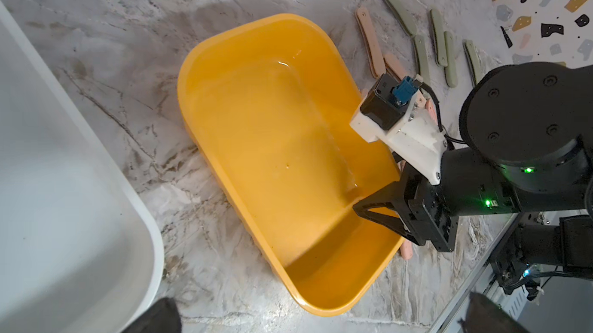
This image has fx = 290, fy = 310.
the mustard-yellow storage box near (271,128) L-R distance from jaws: 2.1 in left
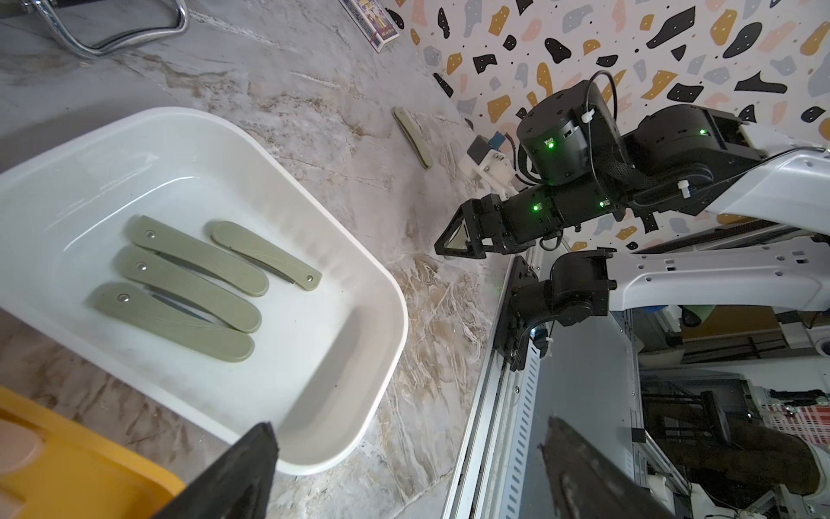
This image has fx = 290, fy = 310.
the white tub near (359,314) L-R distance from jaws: 2.1 in left
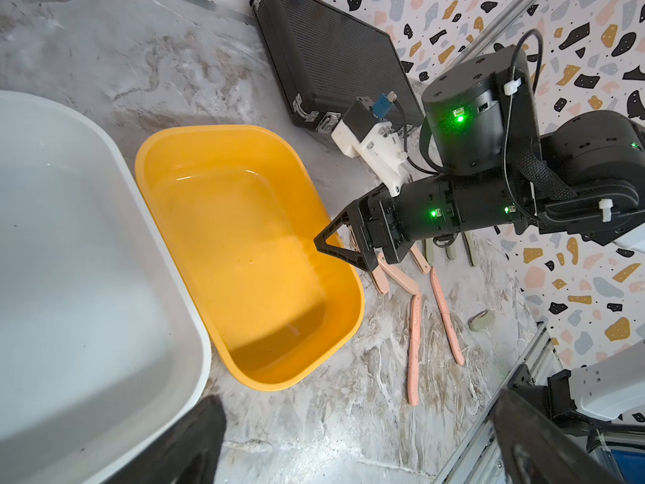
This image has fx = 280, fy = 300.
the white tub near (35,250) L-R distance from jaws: 10.1 in left
